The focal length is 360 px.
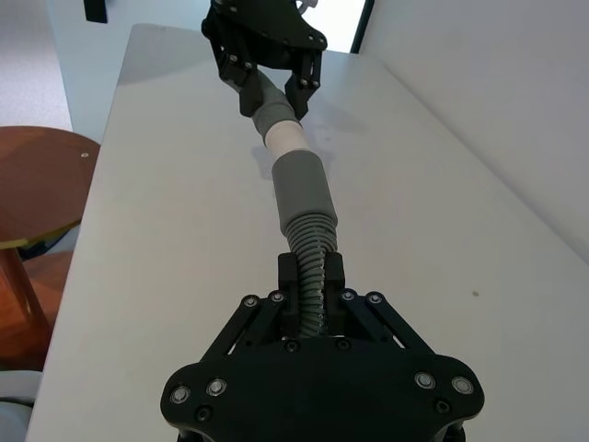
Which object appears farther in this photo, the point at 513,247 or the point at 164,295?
the point at 513,247

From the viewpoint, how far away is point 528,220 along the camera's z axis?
42.6 centimetres

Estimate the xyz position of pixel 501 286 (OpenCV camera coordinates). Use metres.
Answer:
(0.196, 0.063, 0.344)

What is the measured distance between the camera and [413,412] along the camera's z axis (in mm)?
99

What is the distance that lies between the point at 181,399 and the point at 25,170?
3.555 feet

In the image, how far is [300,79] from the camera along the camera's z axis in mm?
288

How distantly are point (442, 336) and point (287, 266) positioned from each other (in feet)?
0.655

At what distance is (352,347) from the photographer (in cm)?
12.0

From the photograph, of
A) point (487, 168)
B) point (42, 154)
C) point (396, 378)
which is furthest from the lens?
point (42, 154)

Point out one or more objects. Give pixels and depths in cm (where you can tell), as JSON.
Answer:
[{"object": "socket cuff", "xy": [302, 188]}, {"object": "brown round stool", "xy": [37, 194], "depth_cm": 88.0}, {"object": "white spigot", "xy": [284, 141]}]

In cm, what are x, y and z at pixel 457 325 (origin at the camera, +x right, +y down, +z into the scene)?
(13.9, 9.0, 31.0)

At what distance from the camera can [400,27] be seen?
806 mm

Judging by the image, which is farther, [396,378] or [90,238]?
[90,238]

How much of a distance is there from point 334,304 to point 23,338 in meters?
1.401

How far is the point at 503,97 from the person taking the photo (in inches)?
20.65

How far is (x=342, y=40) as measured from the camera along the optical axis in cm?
104.6

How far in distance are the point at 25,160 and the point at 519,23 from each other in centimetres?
114.6

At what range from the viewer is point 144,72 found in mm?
616
